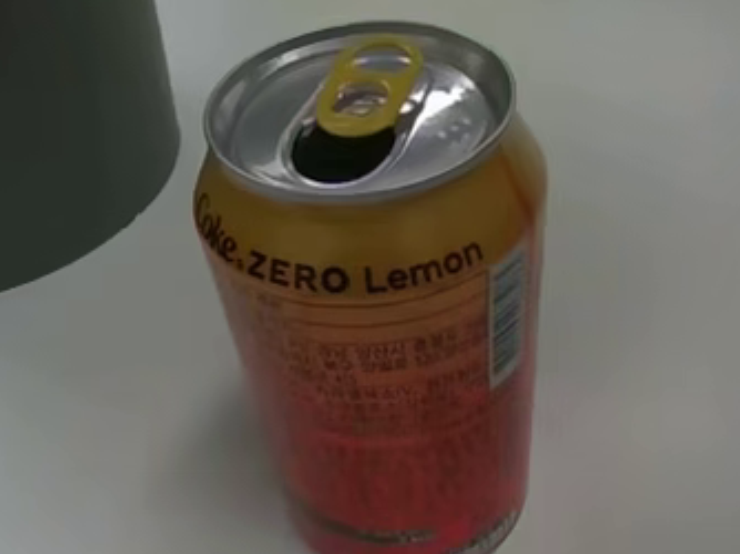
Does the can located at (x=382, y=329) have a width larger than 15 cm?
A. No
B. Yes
A.
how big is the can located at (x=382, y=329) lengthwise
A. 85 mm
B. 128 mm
B.
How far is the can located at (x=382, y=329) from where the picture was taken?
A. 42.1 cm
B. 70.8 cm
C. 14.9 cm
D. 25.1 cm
C.
